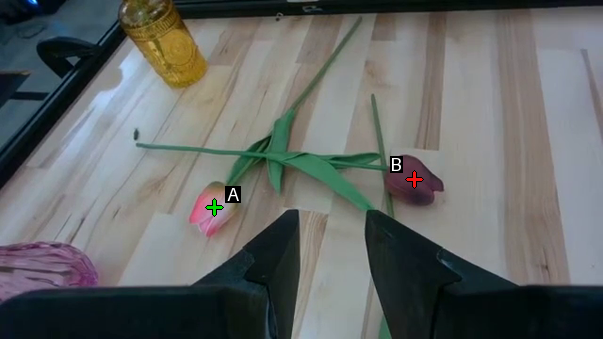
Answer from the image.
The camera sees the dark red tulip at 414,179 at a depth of 0.24 meters.
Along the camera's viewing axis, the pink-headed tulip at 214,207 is 0.26 meters out.
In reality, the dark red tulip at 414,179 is 0.04 meters wide.
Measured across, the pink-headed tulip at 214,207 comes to 0.03 meters.
